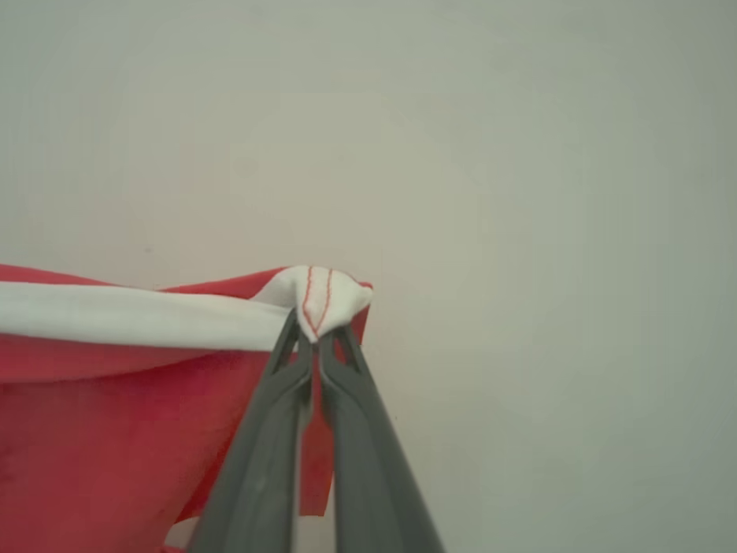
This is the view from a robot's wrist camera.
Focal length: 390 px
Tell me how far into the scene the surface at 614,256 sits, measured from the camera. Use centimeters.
25.8 cm
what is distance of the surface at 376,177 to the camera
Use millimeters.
262 mm
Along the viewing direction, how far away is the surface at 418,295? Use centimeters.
26.6 cm
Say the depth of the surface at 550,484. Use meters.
0.284 m
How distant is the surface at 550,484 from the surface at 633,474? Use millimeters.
57 mm
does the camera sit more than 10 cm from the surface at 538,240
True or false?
True
